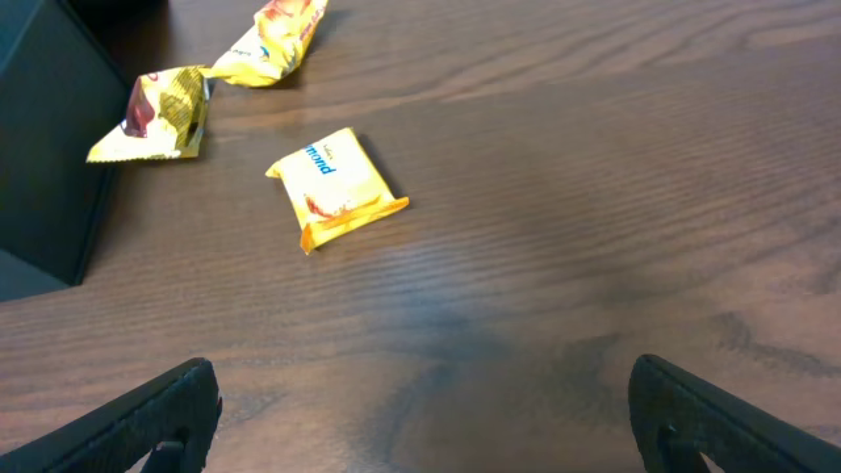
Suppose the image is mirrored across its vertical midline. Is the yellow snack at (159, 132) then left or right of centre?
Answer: right
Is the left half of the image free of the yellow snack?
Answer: no
